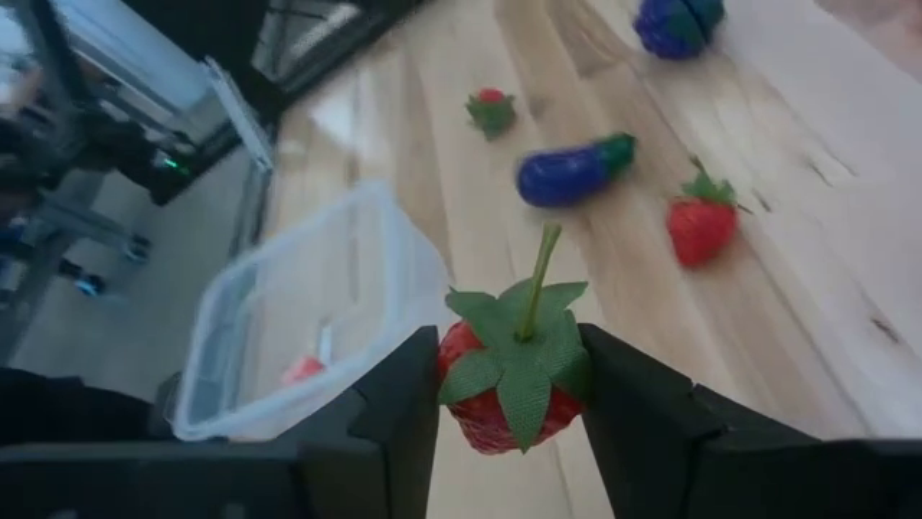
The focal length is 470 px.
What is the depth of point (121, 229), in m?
3.091
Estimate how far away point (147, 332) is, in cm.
261.1
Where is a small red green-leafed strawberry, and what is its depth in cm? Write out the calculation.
Pixel: (491, 108)
Opposite edges: (491, 88), (491, 139)
Span in pixels = 139 - 88 = 51 px
Physical span ~ 3.7 cm
Depth = focal length * physical span / span in pixels = 470 * 3.7 / 51 = 34.1 cm
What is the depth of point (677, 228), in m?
0.226
